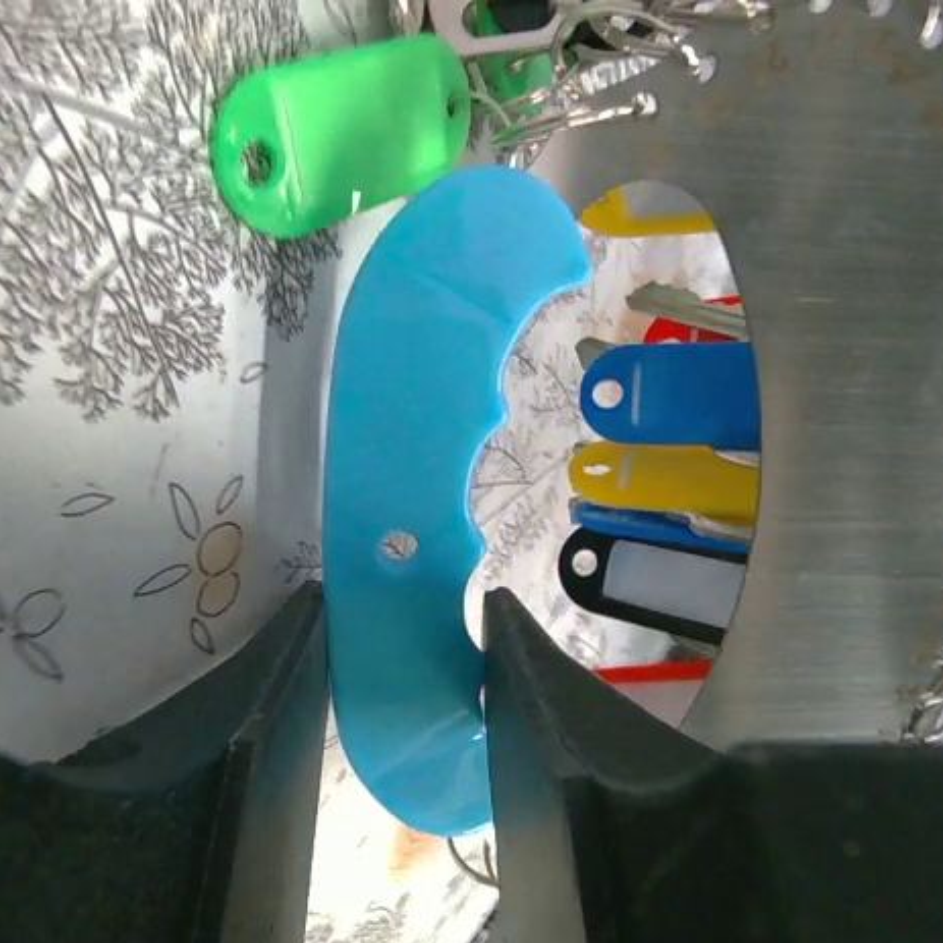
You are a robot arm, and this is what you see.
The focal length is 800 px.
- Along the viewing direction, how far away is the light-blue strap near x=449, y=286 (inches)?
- Roughly 4.9 inches
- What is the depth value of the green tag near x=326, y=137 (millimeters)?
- Roughly 110 millimeters
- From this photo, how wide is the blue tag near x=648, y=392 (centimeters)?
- Roughly 1.9 centimeters
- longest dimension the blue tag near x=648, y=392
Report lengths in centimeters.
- Roughly 3.5 centimeters
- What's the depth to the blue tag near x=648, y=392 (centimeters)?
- Roughly 15.9 centimeters
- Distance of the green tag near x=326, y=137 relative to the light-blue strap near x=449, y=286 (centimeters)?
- Roughly 2.9 centimeters
